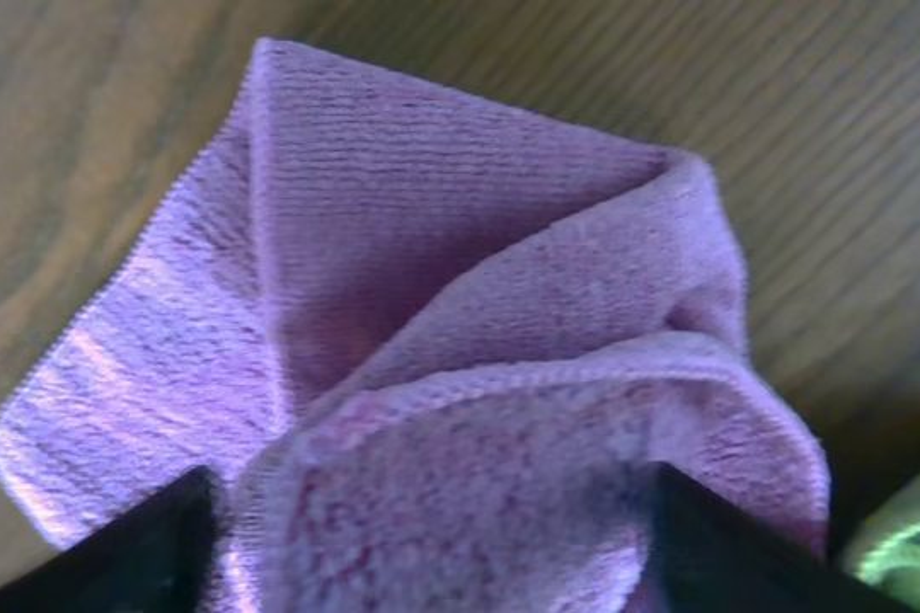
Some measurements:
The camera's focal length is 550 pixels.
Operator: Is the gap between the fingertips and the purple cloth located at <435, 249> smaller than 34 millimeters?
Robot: no
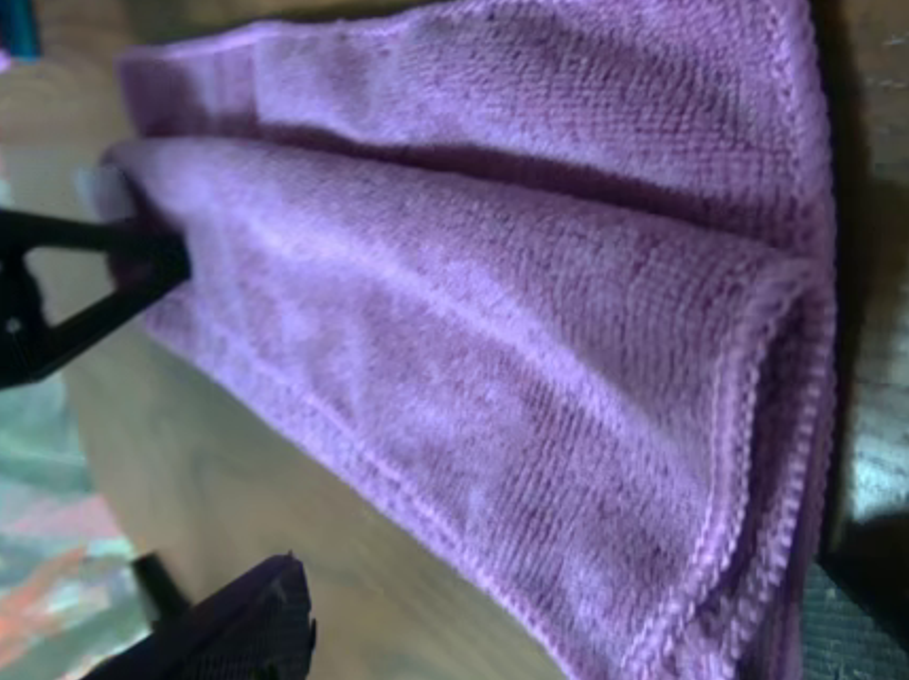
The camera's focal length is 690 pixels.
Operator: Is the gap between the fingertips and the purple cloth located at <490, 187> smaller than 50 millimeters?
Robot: no
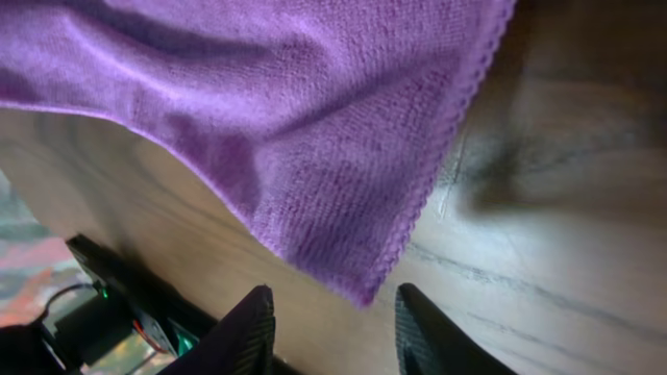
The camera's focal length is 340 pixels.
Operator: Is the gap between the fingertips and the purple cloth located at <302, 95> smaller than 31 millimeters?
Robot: no
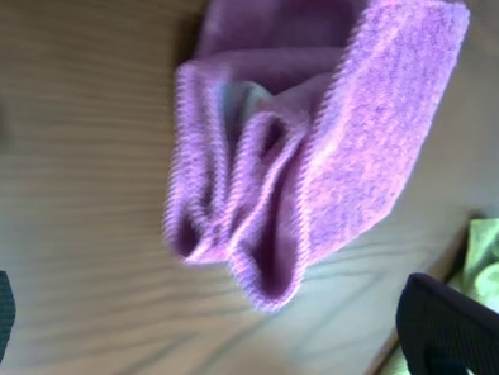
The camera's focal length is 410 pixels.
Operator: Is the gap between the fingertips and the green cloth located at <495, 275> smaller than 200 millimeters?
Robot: no
